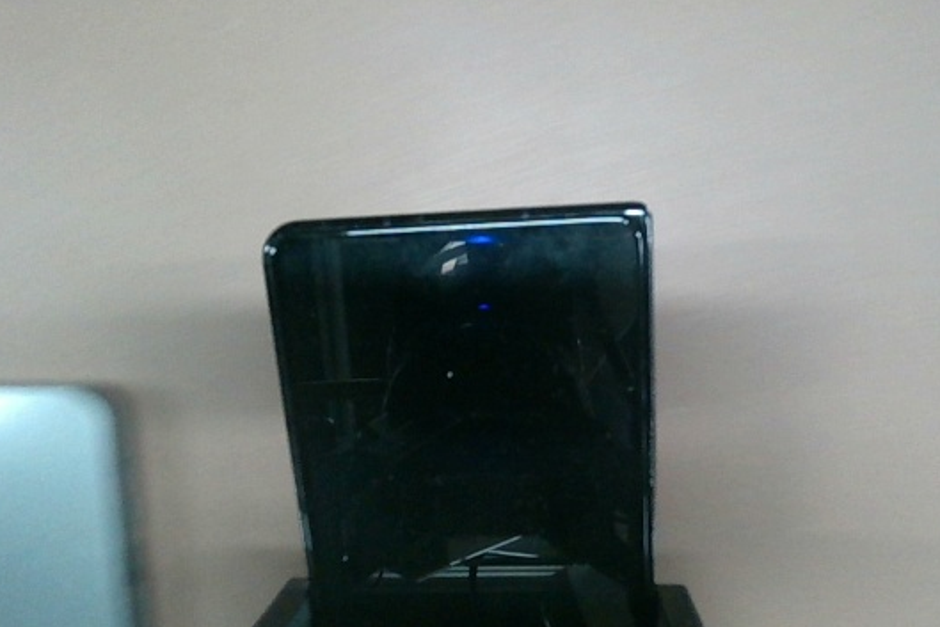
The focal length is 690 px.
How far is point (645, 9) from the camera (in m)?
0.171
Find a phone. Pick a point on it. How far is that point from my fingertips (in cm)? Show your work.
Where the fingertips would meet: pixel (494, 610), depth ≈ 16.4 cm
Phone: pixel (466, 352), depth ≈ 13.6 cm
Ahead = object depth - fingertip depth = 13.6 - 16.4 = -2.8 cm
Right of the fingertips ≈ -0.4 cm
Down from the fingertips ≈ -6.1 cm
Total distance = sqrt(ahead^2 + right^2 + down^2) = sqrt((-2.8)^2 + (-0.4)^2 + (-6.1)^2) = 6.7 cm
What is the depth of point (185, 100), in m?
0.173
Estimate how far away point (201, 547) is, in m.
0.188
